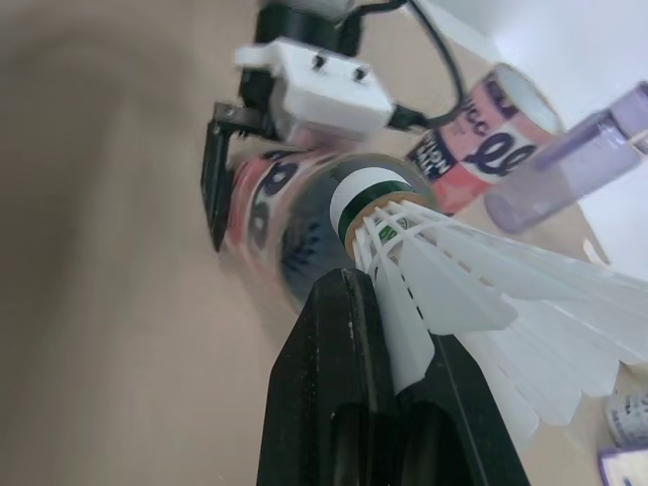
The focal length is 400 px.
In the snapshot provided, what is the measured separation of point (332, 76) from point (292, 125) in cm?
2.7

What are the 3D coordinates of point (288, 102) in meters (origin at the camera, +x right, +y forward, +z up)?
(-0.015, 0.158, 0.057)

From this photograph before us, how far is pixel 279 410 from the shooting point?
0.194 ft

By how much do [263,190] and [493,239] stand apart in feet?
0.343

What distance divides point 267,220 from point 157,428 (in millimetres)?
117

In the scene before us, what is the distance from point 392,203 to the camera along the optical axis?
4.05 inches

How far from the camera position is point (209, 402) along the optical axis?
206 millimetres

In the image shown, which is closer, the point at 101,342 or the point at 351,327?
the point at 351,327

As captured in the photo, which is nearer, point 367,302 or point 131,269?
point 367,302

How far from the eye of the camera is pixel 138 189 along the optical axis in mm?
243

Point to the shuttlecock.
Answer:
(446, 274)

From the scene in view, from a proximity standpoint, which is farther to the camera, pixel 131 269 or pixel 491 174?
pixel 491 174

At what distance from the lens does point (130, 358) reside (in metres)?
0.196

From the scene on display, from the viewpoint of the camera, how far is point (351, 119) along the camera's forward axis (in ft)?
0.533

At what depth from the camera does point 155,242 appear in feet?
0.763

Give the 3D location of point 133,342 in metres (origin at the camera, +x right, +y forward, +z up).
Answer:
(-0.097, 0.200, -0.049)

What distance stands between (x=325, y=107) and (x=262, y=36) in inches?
3.15

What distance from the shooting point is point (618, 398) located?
1.211ft
